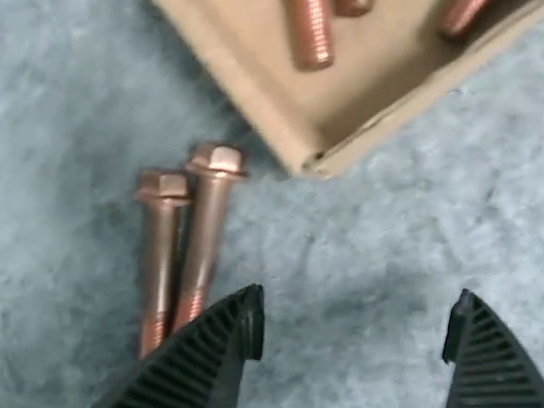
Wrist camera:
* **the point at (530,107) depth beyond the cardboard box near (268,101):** 0.020 m
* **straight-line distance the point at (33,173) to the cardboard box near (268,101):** 0.105 m
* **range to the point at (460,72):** 0.100 m
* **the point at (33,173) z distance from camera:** 0.166 m
